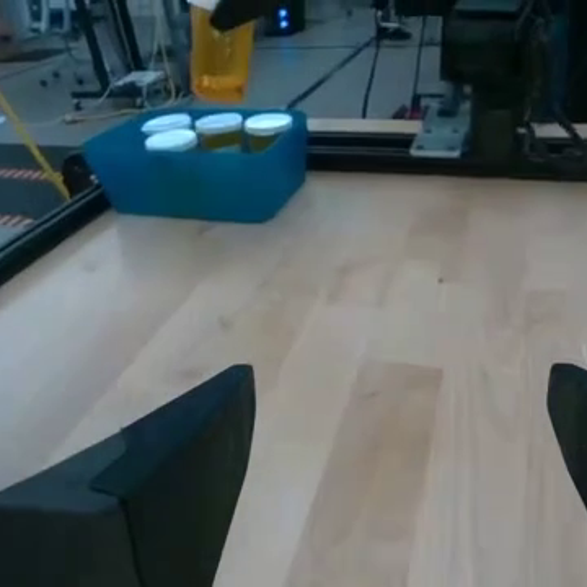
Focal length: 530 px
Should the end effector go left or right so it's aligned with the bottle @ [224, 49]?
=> left
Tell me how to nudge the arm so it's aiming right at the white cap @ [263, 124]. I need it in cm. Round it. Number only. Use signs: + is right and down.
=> -10, -4
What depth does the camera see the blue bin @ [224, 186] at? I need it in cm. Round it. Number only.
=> 45
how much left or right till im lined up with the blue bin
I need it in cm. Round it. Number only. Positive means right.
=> -13
